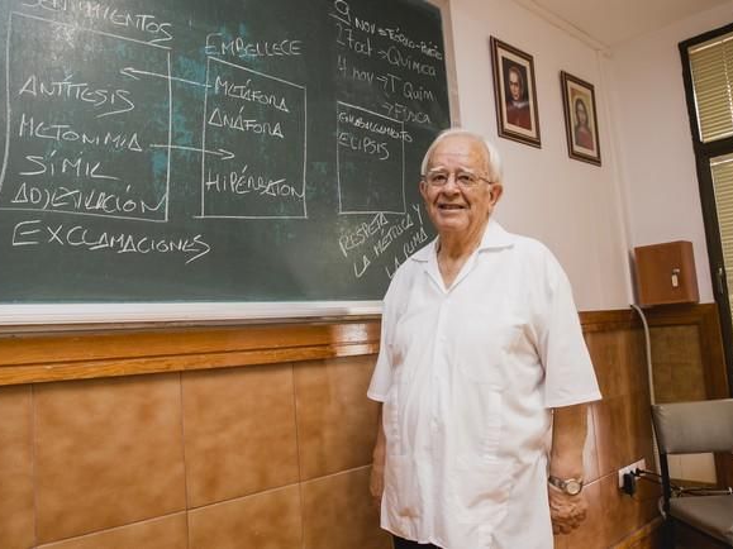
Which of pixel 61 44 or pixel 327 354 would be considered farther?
pixel 327 354

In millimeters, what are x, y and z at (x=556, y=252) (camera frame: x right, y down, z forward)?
(967, -113, 2683)

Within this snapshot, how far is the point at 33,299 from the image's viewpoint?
114cm

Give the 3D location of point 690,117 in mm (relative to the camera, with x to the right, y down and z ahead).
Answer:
(1857, -903, 3008)

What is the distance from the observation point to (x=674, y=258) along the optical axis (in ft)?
9.47

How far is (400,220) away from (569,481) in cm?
101

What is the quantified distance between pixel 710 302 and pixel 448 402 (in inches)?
93.8

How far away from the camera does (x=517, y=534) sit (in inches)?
48.0

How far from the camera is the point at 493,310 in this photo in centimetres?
127

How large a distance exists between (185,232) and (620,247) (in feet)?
8.66

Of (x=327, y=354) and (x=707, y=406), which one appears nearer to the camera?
(x=327, y=354)

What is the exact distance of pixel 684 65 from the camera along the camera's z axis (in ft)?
9.95

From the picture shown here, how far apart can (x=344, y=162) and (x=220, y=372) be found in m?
0.79

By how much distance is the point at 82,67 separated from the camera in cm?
125

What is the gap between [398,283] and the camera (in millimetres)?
1527

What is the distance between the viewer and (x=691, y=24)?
3.03 metres

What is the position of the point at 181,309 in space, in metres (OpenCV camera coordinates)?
(-0.46, 0.09, 1.33)

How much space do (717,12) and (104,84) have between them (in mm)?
3240

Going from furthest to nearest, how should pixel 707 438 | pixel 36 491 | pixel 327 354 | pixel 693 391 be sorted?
pixel 693 391
pixel 707 438
pixel 327 354
pixel 36 491

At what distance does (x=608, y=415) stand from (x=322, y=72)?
216 centimetres

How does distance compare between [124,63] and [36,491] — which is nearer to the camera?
[36,491]

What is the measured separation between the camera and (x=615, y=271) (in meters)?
3.03

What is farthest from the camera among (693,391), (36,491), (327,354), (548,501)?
(693,391)
